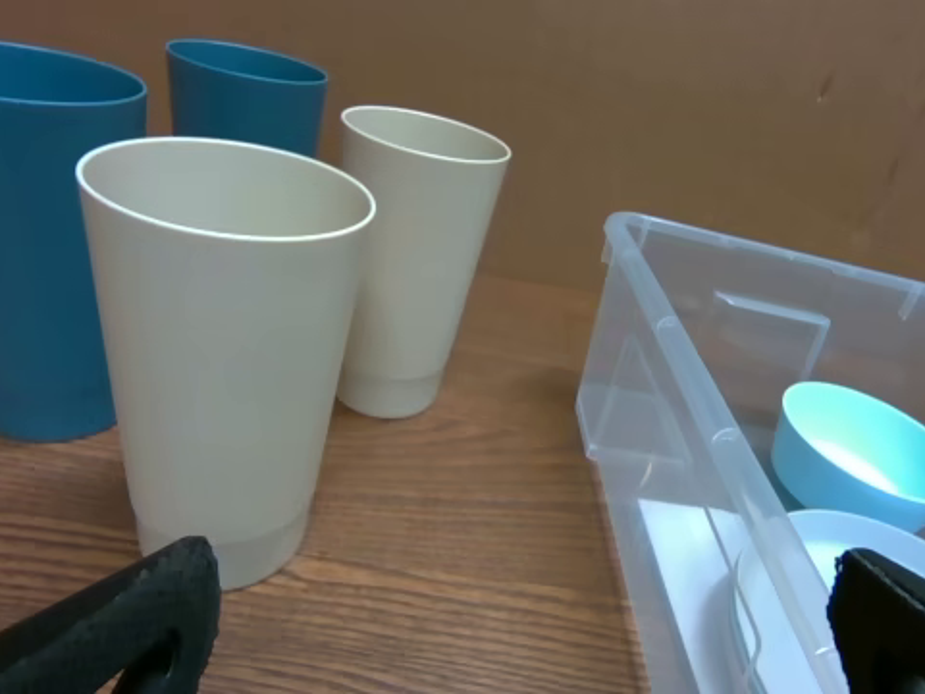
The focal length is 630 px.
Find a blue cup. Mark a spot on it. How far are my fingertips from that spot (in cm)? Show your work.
Where the fingertips would meet: at (524, 570), depth ~ 9.5 cm
Blue cup: at (20, 106), depth ~ 22.1 cm
Ahead = object depth - fingertip depth = 22.1 - 9.5 = 12.6 cm
Right of the fingertips ~ -18.1 cm
Down from the fingertips ~ -12.0 cm
Straight-line distance = sqrt(ahead**2 + right**2 + down**2) = sqrt(12.6**2 + (-18.1)**2 + (-12.0)**2) = 25.1 cm
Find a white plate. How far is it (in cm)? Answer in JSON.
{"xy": [833, 531], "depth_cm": 34.2}
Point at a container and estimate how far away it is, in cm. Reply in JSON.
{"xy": [735, 317], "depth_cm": 43.9}
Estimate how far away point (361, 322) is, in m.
0.347
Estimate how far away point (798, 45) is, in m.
0.530
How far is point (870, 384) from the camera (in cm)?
47.4
